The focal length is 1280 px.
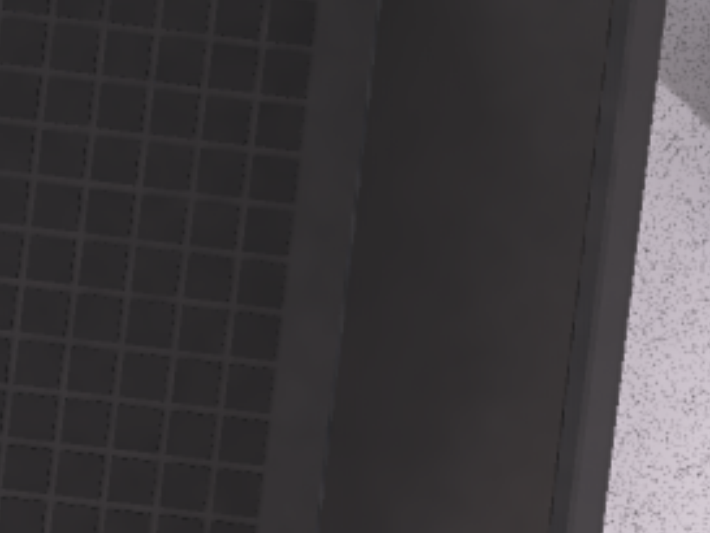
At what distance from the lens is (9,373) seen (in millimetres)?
466

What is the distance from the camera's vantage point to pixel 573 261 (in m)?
0.267

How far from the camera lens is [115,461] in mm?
465

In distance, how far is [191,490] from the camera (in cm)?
46.5

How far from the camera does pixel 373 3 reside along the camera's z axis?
45.8 centimetres

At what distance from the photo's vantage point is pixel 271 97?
460 millimetres

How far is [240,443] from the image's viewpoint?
1.523 feet

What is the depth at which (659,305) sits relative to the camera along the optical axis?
1.550 ft
